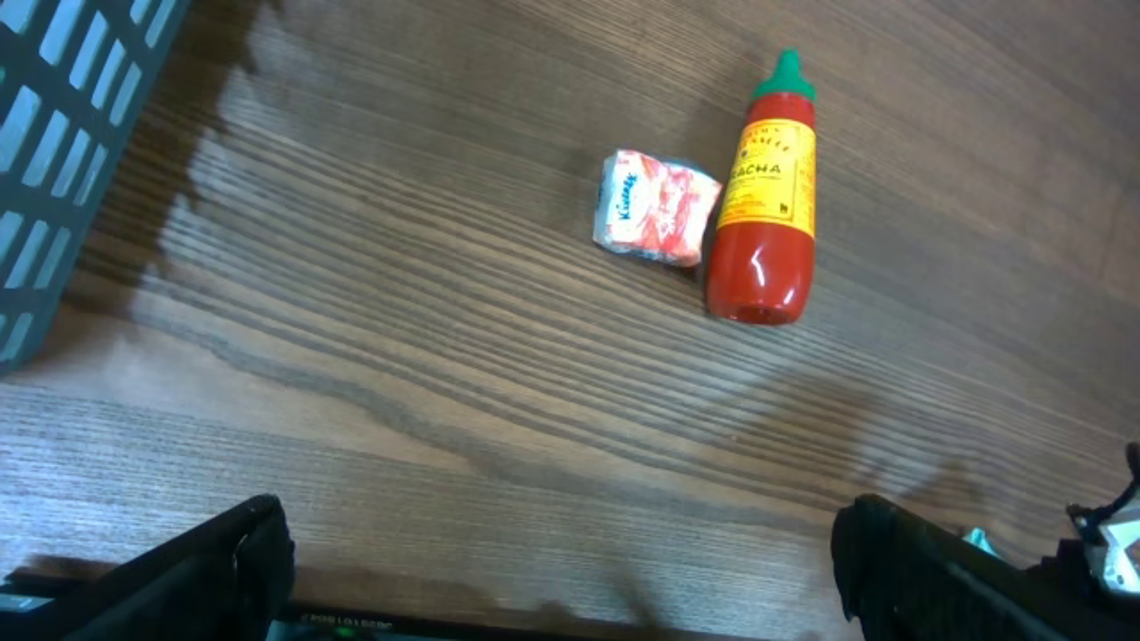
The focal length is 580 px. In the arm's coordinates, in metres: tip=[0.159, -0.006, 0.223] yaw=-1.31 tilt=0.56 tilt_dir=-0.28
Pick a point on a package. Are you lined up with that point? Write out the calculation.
Package: pixel (659, 194)
Where the gripper would land: (434, 386)
Offset right in the image ≈ 0.122 m
Offset up in the image ≈ 0.112 m
Image right, in the arm's axes = (cos(yaw), sin(yaw)) = (cos(-1.31), sin(-1.31)) = (0.258, -0.966)
Image up, in the arm's axes = (-sin(yaw), cos(yaw)) = (0.966, 0.258)
Move = offset right × image right + offset up × image up = 0.122 × (0.258, -0.966) + 0.112 × (0.966, 0.258) = (0.140, -0.089) m
Target = tip + move = (0.159, -0.006) + (0.140, -0.089) = (0.299, -0.095) m
Length of the move = √(0.140² + (-0.089)²) = 0.166 m
Lined up (within 0.02 m)? 0.166 ≥ 0.02, so no
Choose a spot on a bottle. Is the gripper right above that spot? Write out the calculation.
Bottle: pixel (761, 260)
Where the gripper would land: (434, 386)
Offset right in the image ≈ 0.178 m
Offset up in the image ≈ 0.075 m
Image right, in the arm's axes = (cos(yaw), sin(yaw)) = (cos(-1.31), sin(-1.31)) = (0.258, -0.966)
Image up, in the arm's axes = (-sin(yaw), cos(yaw)) = (0.966, 0.258)
Move = offset right × image right + offset up × image up = 0.178 × (0.258, -0.966) + 0.075 × (0.966, 0.258) = (0.118, -0.153) m
Target = tip + move = (0.159, -0.006) + (0.118, -0.153) = (0.277, -0.159) m
Length of the move = √(0.118² + (-0.153)²) = 0.193 m
Lined up (within 0.02 m)? 0.193 ≥ 0.02, so no
